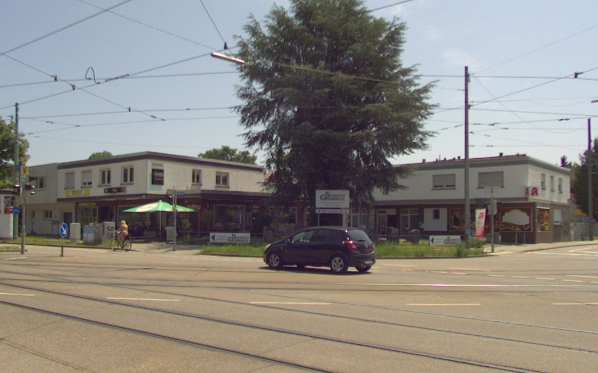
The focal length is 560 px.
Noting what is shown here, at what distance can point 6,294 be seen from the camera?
36.2 feet

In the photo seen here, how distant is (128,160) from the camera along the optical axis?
148 feet

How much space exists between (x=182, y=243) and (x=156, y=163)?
791cm

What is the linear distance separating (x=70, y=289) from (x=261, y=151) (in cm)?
3206

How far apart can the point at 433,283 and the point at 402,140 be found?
2390cm

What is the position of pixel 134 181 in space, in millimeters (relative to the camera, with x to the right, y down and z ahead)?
(-13234, -393, 44463)

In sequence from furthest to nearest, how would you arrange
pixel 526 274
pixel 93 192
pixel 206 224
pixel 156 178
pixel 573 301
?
pixel 93 192 > pixel 156 178 > pixel 206 224 > pixel 526 274 > pixel 573 301

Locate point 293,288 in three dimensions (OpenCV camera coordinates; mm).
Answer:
(-134, 2311, 12999)

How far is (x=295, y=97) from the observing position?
121 feet

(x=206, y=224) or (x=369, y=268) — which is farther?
(x=206, y=224)

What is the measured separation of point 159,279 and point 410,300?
6.94 metres

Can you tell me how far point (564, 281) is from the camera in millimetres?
15863

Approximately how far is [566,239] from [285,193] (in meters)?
31.1

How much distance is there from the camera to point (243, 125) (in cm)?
4356

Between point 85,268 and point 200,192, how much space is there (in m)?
24.4

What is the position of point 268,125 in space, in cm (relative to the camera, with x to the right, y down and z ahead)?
(-248, -460, 4386)

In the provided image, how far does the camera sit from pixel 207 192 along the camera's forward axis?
141 feet

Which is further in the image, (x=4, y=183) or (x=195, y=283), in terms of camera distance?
(x=4, y=183)

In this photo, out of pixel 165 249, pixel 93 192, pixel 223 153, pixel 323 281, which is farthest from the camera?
pixel 223 153

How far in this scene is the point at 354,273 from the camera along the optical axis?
17858 mm

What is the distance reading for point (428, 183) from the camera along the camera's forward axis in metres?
52.7

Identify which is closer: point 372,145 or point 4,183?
point 372,145

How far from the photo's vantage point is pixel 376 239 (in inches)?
663
